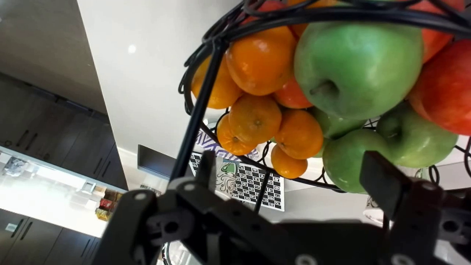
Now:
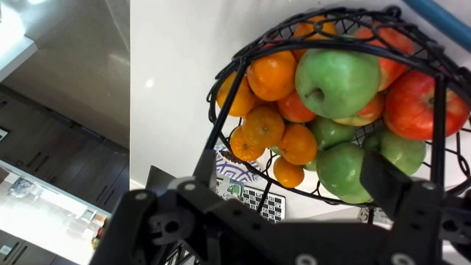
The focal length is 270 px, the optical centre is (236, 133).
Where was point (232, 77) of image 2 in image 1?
[206, 63]
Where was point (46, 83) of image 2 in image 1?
[19, 56]
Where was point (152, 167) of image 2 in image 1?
[140, 146]
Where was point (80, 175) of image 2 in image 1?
[73, 149]
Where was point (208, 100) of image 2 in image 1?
[181, 91]
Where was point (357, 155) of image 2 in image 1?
[374, 146]
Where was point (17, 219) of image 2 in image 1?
[18, 198]
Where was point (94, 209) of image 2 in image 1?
[93, 182]
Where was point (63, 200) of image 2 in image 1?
[60, 175]
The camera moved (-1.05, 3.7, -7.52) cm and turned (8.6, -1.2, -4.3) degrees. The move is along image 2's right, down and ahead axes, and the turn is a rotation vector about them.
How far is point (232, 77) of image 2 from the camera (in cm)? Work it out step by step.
Same point in image 1: (206, 63)
Lens distortion: small
Without the rotation = (206, 63) rotated by (-8.6, 1.2, 4.3) degrees = (216, 103)
Disparity in y = 103 - 77 = 26 px
Pixels from centre = 103 - 133 = -30 px
Depth = (focal length · move down - pixels from centre · move ahead) / disparity = (270 · 3.7 - (-30) · (-7.52)) / 26 = (999 - 225.6) / 26 = 773.4 / 26 = 29.7 cm
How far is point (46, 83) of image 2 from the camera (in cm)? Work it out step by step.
Same point in image 1: (19, 56)
Lens distortion: small
Without the rotation = (19, 56) rotated by (-8.6, 1.2, 4.3) degrees = (40, 84)
Disparity in x = 40 - 46 = -6 px, too small to triangulate
Depth ≈ 320.9 cm
